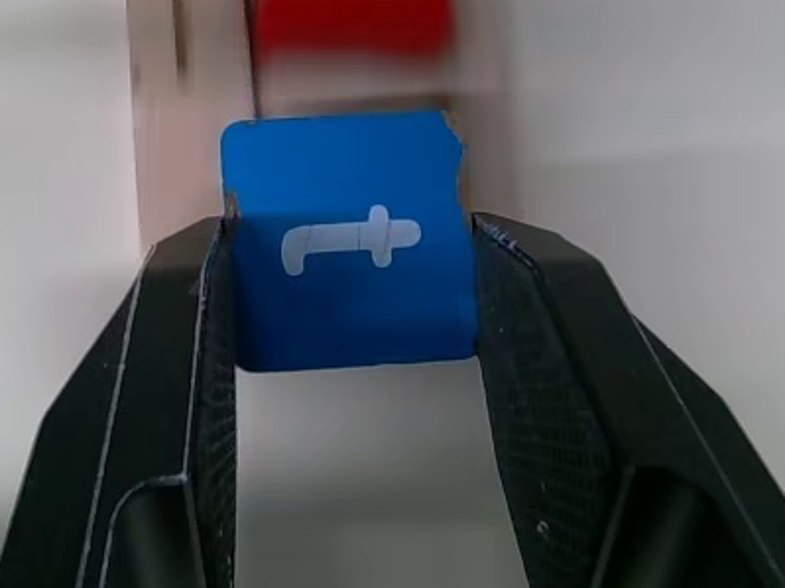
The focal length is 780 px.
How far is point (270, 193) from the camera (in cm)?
9.9
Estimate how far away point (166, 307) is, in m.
0.07
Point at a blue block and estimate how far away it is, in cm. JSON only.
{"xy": [353, 244], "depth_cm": 9.7}
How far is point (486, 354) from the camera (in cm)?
9.2
